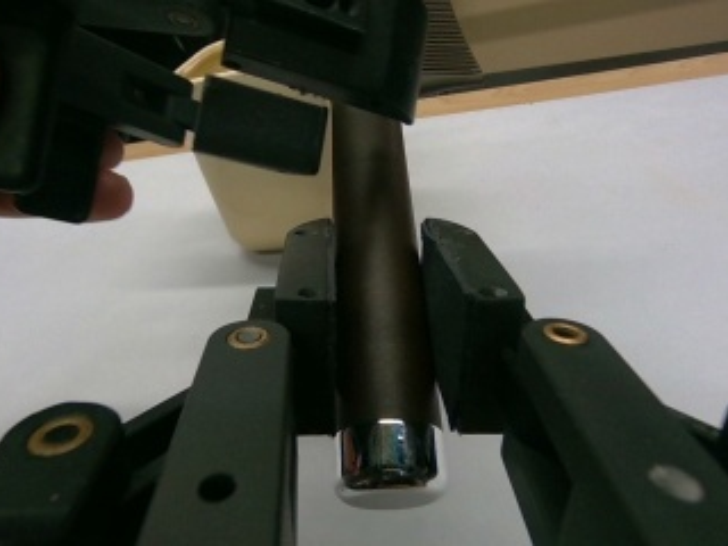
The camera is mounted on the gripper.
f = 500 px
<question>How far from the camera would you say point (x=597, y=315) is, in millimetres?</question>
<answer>~218 millimetres</answer>
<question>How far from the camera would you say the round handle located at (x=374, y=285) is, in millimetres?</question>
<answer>~87 millimetres</answer>
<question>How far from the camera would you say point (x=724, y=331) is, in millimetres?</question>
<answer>~199 millimetres</answer>
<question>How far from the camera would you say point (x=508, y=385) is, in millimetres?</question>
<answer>~76 millimetres</answer>
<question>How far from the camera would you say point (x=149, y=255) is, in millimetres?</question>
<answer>~331 millimetres</answer>
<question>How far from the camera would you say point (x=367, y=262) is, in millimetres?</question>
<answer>~88 millimetres</answer>
